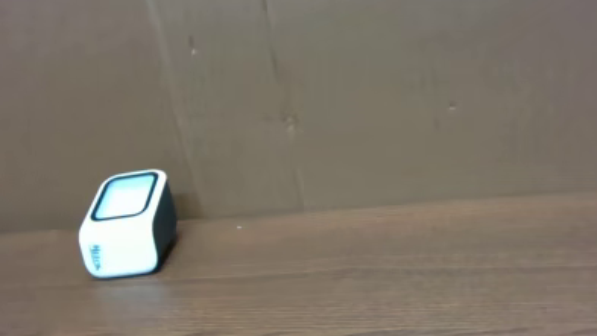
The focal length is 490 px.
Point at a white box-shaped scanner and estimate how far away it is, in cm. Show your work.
Pixel: (126, 236)
Opposite edges: (81, 229), (176, 218)
Span in the image = √((176 − 81)² + (229 − 218)²) = 96 px
Real span ≈ 11.2 cm
Depth = focal length × real span / span in the image = 490 × 11.2 / 96 = 57.2 cm
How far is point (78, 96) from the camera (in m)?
0.66
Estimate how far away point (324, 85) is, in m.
0.58
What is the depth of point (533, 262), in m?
0.46
